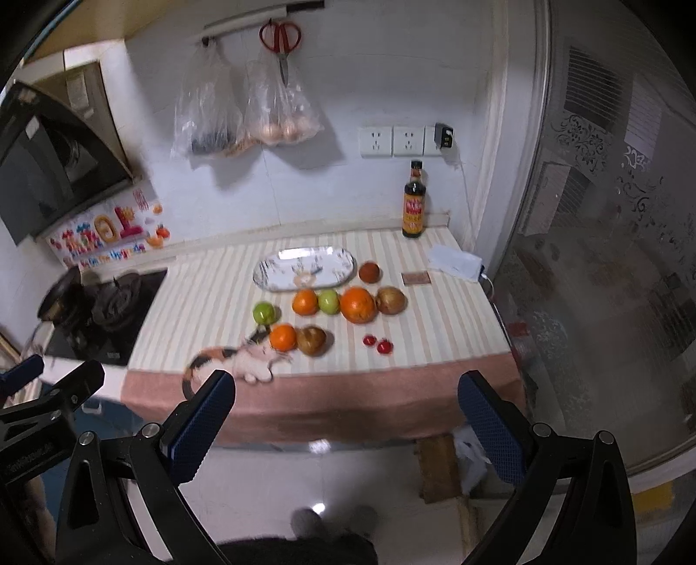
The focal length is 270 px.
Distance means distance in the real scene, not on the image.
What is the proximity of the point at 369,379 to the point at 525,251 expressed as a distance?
604 mm

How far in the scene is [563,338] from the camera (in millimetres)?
544

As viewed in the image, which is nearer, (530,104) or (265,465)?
(530,104)

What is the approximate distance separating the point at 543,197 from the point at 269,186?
2.635 feet

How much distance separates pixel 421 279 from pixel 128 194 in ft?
3.360

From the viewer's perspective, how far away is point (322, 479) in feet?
3.468

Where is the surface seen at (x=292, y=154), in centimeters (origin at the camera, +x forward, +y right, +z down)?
(67.2, -15.0, -39.8)

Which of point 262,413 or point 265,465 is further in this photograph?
point 265,465

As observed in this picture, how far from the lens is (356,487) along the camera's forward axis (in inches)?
40.28

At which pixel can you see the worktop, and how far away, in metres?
(209,304), 0.697 metres

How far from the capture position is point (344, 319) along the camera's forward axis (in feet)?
2.099

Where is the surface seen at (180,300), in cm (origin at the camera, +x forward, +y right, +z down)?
(71.6, -51.1, 1.5)

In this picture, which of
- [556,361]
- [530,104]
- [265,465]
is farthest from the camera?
[265,465]

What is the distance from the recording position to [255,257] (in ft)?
2.670

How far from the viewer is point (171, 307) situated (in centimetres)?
69.8

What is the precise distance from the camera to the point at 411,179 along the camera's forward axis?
0.715 m

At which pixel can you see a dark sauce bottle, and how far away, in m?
(414,201), 0.736 m

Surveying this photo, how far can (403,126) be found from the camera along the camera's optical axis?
0.618 meters

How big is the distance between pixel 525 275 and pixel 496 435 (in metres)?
0.809
